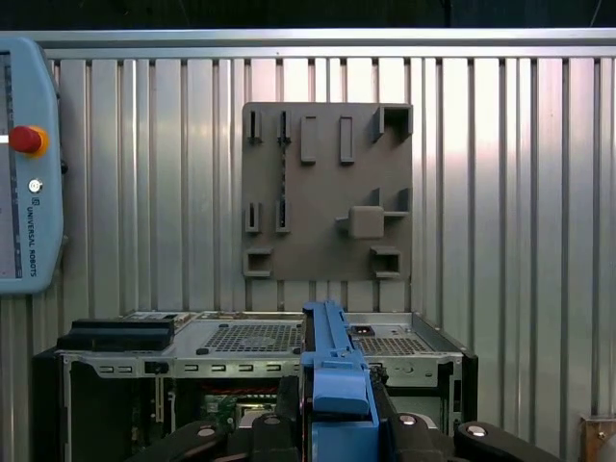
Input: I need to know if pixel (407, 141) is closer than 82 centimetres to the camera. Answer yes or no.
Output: Yes.
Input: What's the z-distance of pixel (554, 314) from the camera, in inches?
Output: Estimated at 18.7 inches.
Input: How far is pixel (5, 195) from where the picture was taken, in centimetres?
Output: It's about 43.5 centimetres away.
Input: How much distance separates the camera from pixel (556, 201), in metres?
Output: 0.473 metres, roughly.
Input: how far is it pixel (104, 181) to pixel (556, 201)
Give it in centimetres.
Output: Close to 56.6 centimetres.
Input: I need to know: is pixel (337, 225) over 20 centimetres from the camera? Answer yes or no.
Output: Yes.
